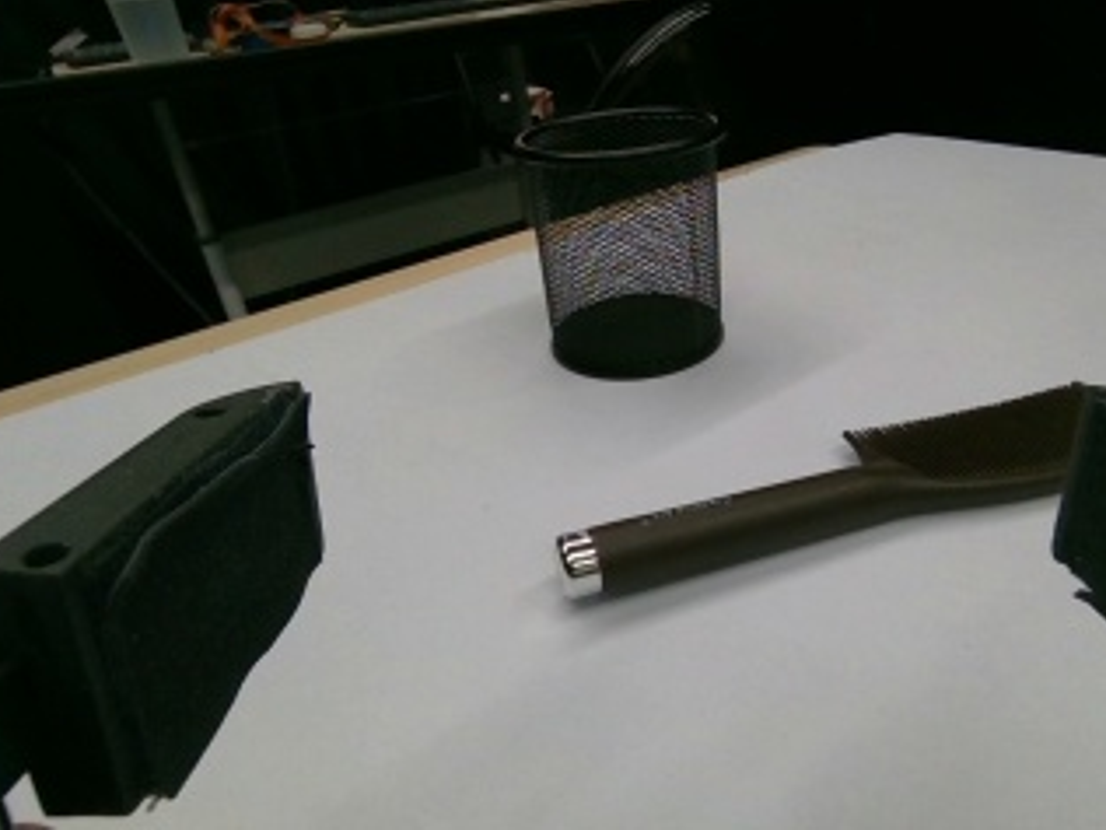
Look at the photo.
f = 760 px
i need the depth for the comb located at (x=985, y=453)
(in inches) Roughly 10.1 inches from the viewpoint.
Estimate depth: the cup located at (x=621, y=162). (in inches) The camera is 11.3 inches from the cup located at (x=621, y=162).
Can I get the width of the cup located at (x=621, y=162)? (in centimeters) The cup located at (x=621, y=162): about 7.4 centimeters.
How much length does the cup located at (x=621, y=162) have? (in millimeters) My estimate is 124 millimeters.
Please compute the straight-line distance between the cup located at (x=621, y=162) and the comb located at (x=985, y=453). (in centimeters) 16.7 centimeters or so.
